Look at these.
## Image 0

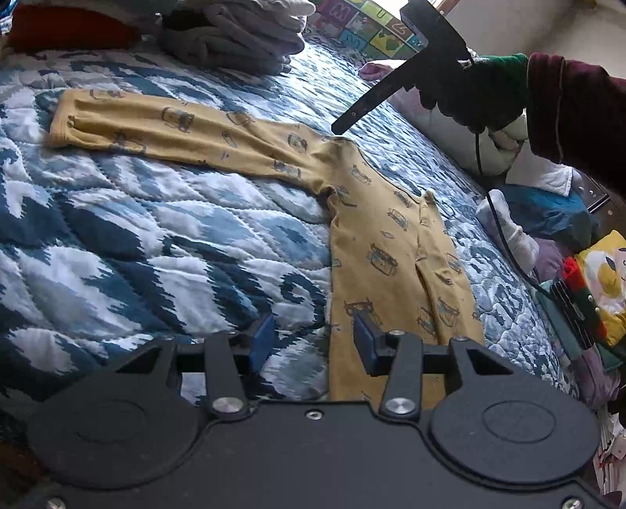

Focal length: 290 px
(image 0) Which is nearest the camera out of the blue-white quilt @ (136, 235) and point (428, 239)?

The blue-white quilt @ (136, 235).

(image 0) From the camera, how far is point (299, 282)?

18.7 centimetres.

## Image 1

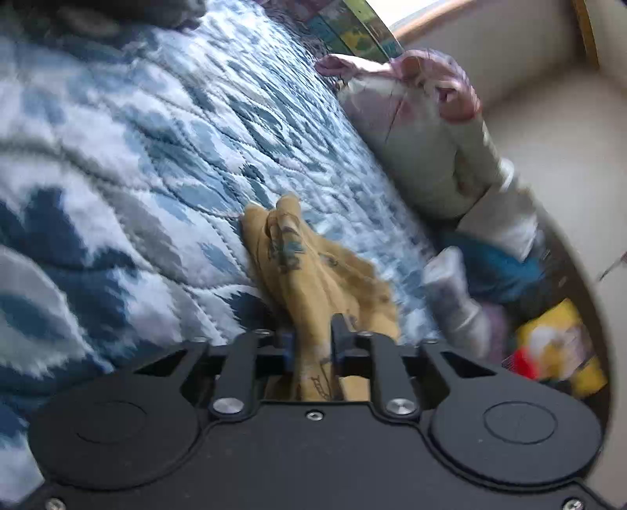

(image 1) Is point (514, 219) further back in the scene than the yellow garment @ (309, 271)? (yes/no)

Yes.

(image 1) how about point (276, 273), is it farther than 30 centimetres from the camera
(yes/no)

No.

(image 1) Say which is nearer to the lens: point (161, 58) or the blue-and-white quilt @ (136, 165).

The blue-and-white quilt @ (136, 165).

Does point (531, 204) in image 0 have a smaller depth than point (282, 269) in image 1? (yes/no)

No.

